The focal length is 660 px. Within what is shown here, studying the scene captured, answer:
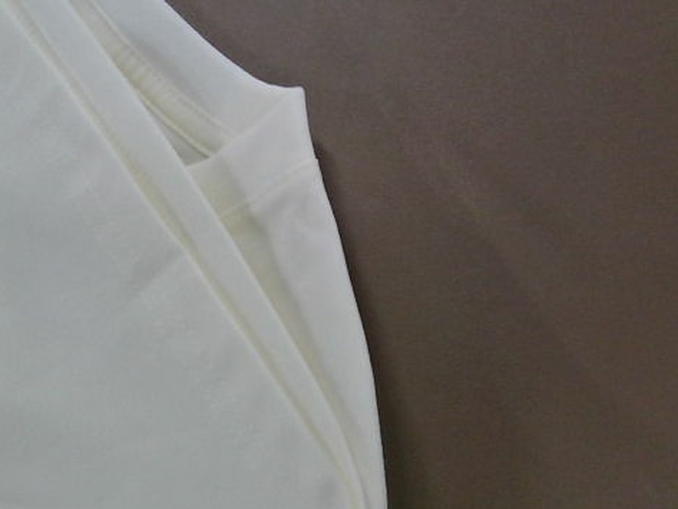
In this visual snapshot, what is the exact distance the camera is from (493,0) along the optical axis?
8.07 inches

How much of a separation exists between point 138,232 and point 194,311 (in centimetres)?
3.2

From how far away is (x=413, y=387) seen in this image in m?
0.201

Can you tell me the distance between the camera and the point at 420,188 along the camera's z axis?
8.06 inches

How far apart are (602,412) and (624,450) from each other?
12 millimetres

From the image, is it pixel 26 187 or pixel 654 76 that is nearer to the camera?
pixel 654 76

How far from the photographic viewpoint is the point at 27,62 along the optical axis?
0.220 meters

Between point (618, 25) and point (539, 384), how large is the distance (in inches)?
4.30

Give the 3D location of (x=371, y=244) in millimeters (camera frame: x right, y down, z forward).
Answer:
(10, -3, 206)

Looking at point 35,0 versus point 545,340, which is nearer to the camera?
point 545,340

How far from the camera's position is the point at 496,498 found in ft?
0.646

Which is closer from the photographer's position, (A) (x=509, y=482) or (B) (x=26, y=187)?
(A) (x=509, y=482)

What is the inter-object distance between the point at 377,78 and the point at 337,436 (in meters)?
0.109

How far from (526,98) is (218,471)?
0.144 metres

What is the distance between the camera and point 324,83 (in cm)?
21.0

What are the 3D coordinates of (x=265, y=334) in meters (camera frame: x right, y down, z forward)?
(-0.021, 0.023, 0.190)

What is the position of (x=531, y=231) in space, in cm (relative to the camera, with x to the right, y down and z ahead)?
(5.7, -0.7, 20.0)

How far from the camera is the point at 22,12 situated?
0.727 ft

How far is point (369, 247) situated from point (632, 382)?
0.085 m

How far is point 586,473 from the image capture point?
194 millimetres

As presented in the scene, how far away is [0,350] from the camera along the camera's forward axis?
218 millimetres
